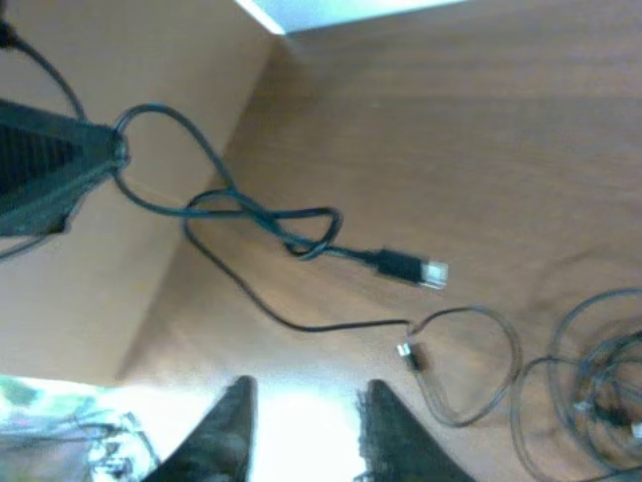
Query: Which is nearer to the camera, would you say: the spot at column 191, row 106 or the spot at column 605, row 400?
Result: The spot at column 605, row 400
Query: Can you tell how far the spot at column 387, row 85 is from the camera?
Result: 63.4 centimeters
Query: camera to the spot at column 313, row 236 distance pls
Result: 62.6 centimeters
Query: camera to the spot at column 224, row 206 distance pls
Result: 83.2 centimeters
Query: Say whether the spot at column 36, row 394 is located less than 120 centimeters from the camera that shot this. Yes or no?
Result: No
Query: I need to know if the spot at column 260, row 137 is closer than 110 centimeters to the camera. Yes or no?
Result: Yes
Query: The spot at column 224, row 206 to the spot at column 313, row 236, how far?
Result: 27.7 centimeters
